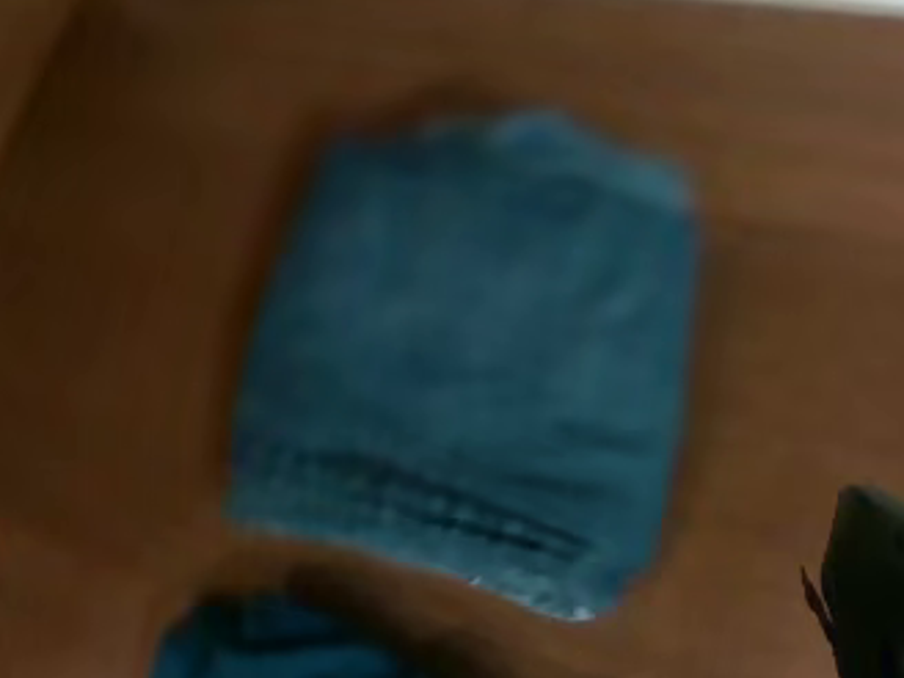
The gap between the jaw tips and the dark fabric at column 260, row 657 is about thirty-seven centimetres.
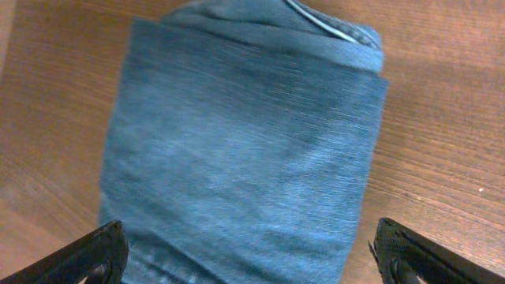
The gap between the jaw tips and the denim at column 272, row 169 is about eight centimetres.
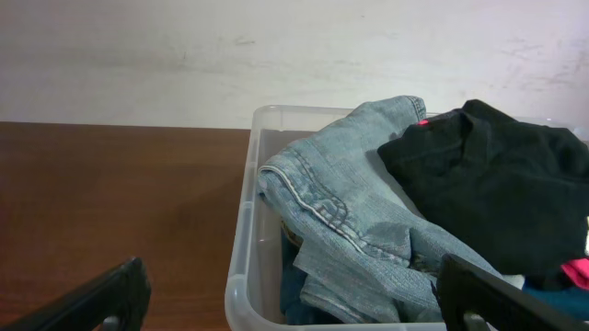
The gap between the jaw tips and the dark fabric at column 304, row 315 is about eleven centimetres.
